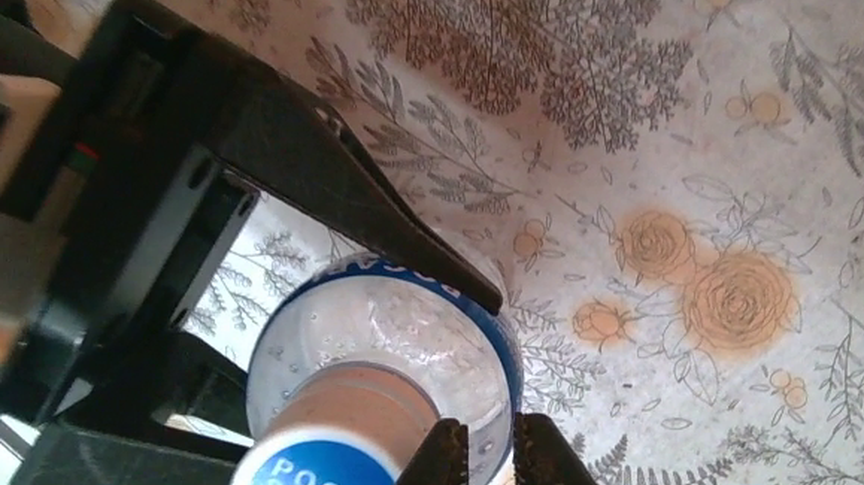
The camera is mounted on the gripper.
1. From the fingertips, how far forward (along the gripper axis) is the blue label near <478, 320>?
4 cm
